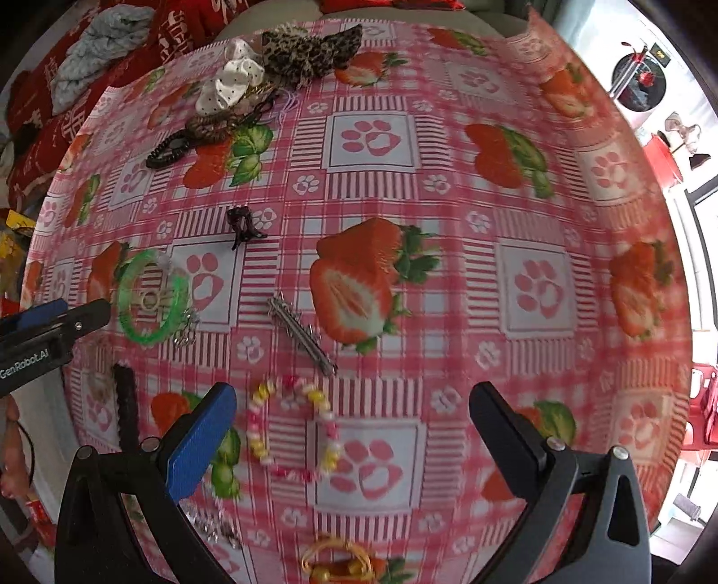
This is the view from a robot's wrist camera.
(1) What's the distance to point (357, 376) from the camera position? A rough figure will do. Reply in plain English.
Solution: Point (357, 376) appears at a camera distance of 0.17 metres.
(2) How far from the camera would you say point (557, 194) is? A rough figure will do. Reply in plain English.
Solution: Point (557, 194) is at a depth of 0.18 metres.
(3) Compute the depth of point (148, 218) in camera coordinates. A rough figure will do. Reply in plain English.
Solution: Point (148, 218) has a depth from the camera of 0.20 metres.
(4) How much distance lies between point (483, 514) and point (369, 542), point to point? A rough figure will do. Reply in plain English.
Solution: The distance of point (483, 514) from point (369, 542) is about 0.09 metres.
